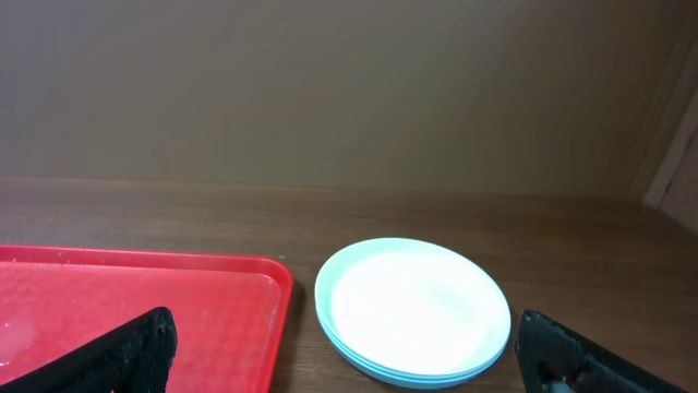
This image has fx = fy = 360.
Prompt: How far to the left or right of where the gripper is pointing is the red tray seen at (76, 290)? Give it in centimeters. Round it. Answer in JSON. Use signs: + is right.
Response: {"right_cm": -28}

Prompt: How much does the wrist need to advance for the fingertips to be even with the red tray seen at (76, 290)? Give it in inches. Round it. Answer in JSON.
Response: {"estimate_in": 8}

